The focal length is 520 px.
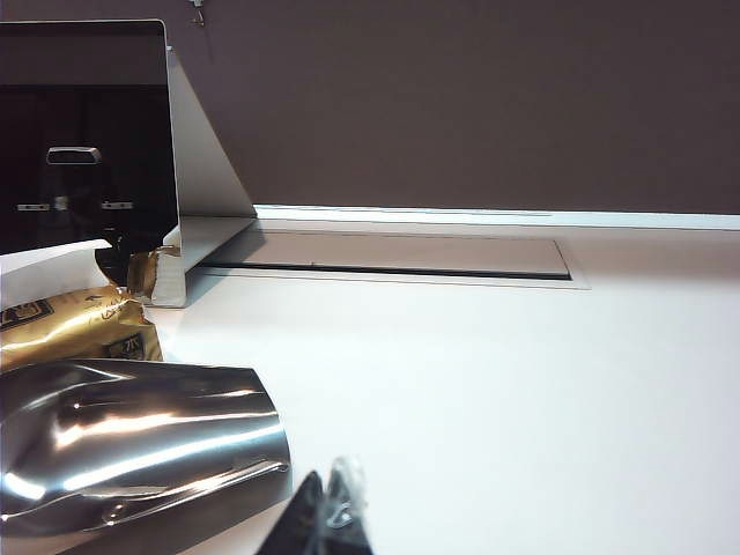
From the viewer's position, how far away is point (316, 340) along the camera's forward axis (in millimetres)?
413

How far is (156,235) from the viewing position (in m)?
0.45

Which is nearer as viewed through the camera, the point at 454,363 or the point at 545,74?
the point at 454,363

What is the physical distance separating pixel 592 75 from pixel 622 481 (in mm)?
406

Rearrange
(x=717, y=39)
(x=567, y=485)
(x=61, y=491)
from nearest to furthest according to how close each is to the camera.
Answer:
1. (x=61, y=491)
2. (x=567, y=485)
3. (x=717, y=39)

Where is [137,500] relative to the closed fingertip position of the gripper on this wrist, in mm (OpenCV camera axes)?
(-102, 67, 149)

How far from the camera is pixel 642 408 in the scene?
1.108 feet

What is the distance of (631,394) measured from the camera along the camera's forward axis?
0.35 meters

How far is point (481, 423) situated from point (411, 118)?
14.09 inches

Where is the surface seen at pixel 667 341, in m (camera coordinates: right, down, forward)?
(0.222, 0.050, 0.403)

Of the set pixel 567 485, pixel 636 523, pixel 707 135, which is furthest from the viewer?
pixel 707 135

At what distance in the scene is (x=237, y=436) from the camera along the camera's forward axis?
0.28 meters

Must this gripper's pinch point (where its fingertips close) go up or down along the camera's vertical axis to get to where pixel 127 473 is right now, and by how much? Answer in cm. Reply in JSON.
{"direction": "down", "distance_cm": 5.8}

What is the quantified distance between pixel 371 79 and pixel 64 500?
46.1 centimetres

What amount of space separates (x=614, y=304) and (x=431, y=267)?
0.17m

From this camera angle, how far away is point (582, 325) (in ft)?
1.40

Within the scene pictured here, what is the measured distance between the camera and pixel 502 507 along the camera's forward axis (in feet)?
0.90

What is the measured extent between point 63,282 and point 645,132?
0.55m

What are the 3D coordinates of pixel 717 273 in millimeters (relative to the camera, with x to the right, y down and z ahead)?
(325, -2, 504)

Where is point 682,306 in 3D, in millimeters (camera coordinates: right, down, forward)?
(260, 27, 450)

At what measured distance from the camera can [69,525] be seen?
23.2 centimetres

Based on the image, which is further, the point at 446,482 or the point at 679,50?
the point at 679,50

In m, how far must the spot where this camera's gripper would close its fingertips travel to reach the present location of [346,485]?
0.21

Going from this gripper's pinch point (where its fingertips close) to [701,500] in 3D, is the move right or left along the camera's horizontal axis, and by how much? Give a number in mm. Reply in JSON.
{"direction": "right", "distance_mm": 178}

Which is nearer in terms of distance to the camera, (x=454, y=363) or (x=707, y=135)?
(x=454, y=363)

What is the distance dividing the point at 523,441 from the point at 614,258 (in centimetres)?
29.6

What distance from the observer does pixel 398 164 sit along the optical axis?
0.60 metres
